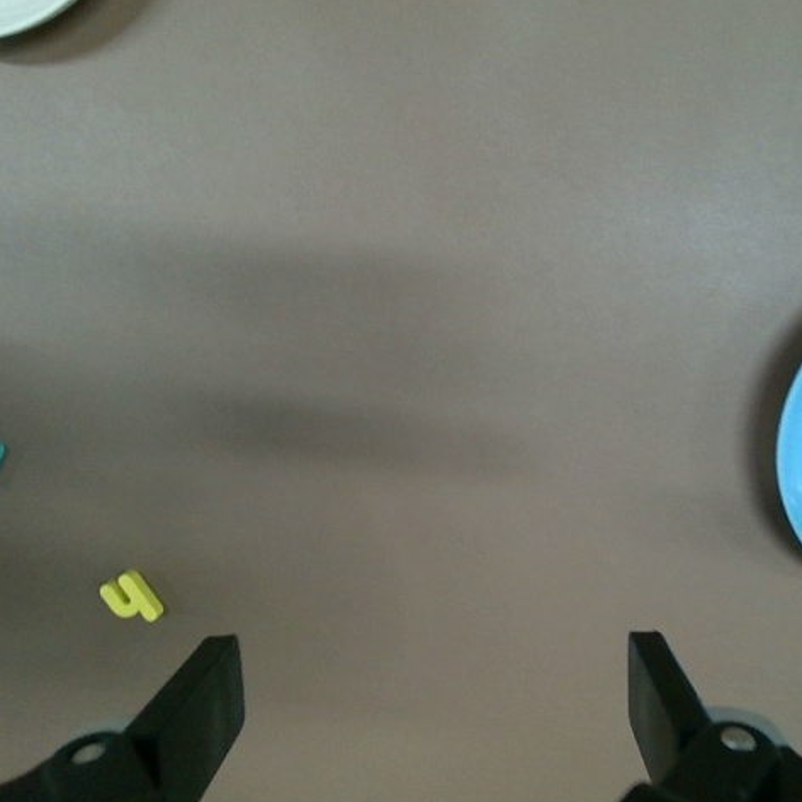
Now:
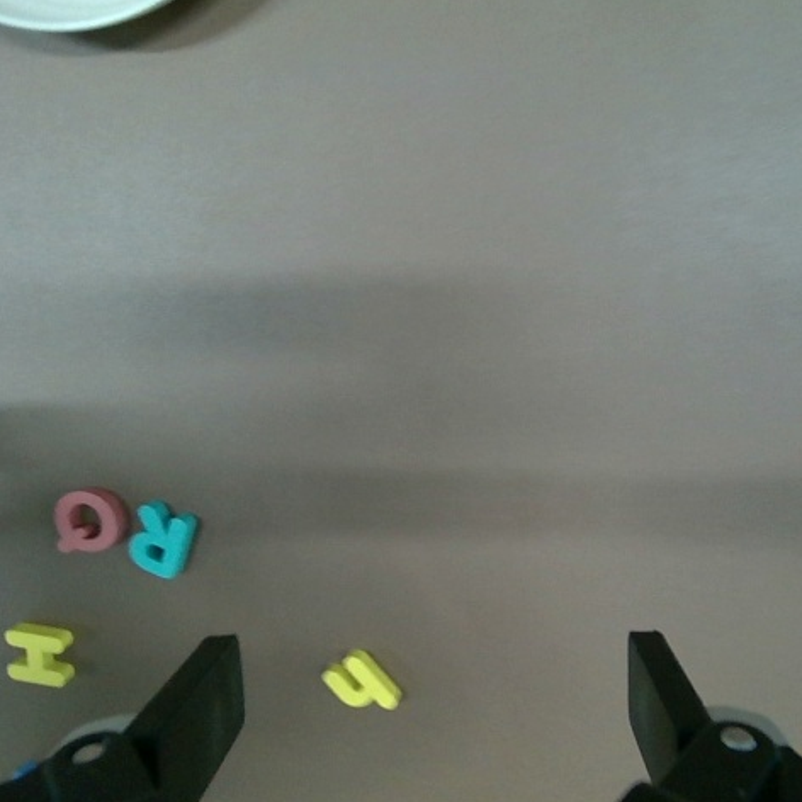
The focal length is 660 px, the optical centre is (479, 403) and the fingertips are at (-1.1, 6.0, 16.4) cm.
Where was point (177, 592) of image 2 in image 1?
out of view
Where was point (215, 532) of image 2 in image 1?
[21, 460]
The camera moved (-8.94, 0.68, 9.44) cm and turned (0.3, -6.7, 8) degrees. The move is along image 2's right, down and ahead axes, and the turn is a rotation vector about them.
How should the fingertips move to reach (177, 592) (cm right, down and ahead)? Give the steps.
Match in image 1: out of view, so can't triangulate
Depth ~ 33.3 cm
Right of the camera ~ -15.4 cm
Down from the camera ~ 9.6 cm
Offset = (right, down, depth) - fingertips = (-15.4, 9.6, 33.3) - (-1.1, 6.0, 16.4) = (-14.3, 3.6, 16.9) cm
Would the fingertips close on that exact spot? no
